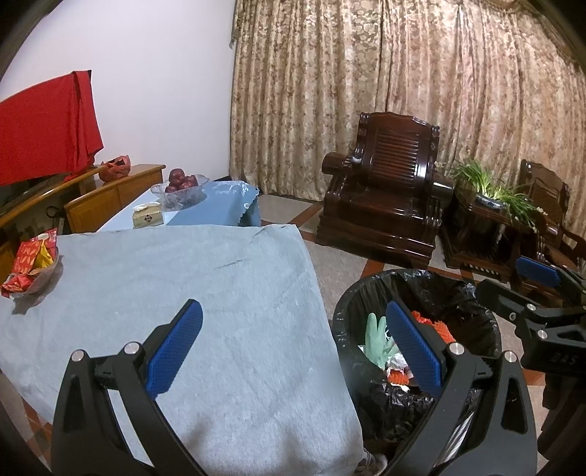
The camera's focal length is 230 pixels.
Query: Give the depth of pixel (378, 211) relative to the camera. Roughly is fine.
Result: 1.3 m
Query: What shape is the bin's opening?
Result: Round
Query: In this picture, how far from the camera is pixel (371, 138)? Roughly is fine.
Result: 1.7 m
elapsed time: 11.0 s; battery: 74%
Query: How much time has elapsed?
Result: 11.0 seconds have elapsed.
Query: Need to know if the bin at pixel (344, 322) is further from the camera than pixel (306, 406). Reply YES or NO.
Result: YES
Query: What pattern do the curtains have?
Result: Mottled beige and brown
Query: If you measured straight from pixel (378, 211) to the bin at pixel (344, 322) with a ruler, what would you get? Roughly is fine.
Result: 1.1 m
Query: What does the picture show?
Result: Black and blue robot grippers reach over a cloth-covered table beside a black-lined bin, in a room with dark wooden chairs and patterned curtains.
